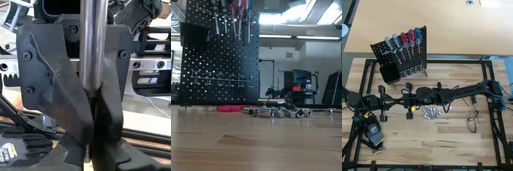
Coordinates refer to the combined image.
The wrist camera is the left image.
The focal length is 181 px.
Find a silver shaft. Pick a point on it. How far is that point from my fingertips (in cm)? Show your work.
Where the fingertips would meet: pixel (83, 130), depth ≈ 10.9 cm
Silver shaft: pixel (92, 83), depth ≈ 8.1 cm
Forward = object depth - fingertip depth = 8.1 - 10.9 = -2.8 cm
Right of the fingertips ≈ 0.1 cm
Down from the fingertips ≈ -2.5 cm
Total distance = √(forward² + right² + down²) = √((-2.8)² + 0.1² + (-2.5)²) = 3.8 cm
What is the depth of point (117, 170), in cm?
6.2
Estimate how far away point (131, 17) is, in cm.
36.7
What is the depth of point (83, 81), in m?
0.08
